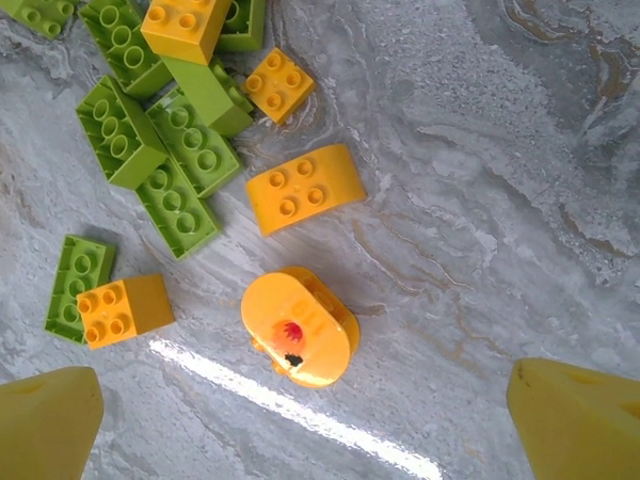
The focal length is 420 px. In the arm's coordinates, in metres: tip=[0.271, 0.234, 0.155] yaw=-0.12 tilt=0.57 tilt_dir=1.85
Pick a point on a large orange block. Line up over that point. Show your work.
Large orange block: at (318, 181)
Going straight down, the gripper lands at: (366, 308)
Gap right in the image ≈ -0.021 m
Gap up in the image ≈ 0.067 m
Image right, in the arm's axes = (cos(yaw), sin(yaw)) = (cos(-0.12), sin(-0.12)) = (0.993, -0.120)
Image up, in the arm's axes = (-sin(yaw), cos(yaw)) = (0.120, 0.993)
Move = gap right × image right + gap up × image up = -0.021 × (0.993, -0.120) + 0.067 × (0.120, 0.993) = (-0.013, 0.069) m
Goal = tip + move = (0.271, 0.234) + (-0.013, 0.069) = (0.258, 0.303) m
Length of the move = √((-0.013)² + 0.069²) = 0.070 m
Lined up already (within 0.02 m)? 0.070 ≥ 0.02, so no
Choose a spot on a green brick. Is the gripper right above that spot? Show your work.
Green brick: at (129, 149)
Going straight down, the gripper lands at: (366, 308)
Gap right in the image ≈ -0.125 m
Gap up in the image ≈ 0.090 m
Image right, in the arm's axes = (cos(yaw), sin(yaw)) = (cos(-0.12), sin(-0.12)) = (0.993, -0.120)
Image up, in the arm's axes = (-sin(yaw), cos(yaw)) = (0.120, 0.993)
Move = gap right × image right + gap up × image up = -0.125 × (0.993, -0.120) + 0.090 × (0.120, 0.993) = (-0.113, 0.104) m
Goal = tip + move = (0.271, 0.234) + (-0.113, 0.104) = (0.158, 0.338) m
Length of the move = √((-0.113)² + 0.104²) = 0.154 m
Lined up (within 0.02 m)? 0.154 ≥ 0.02, so no
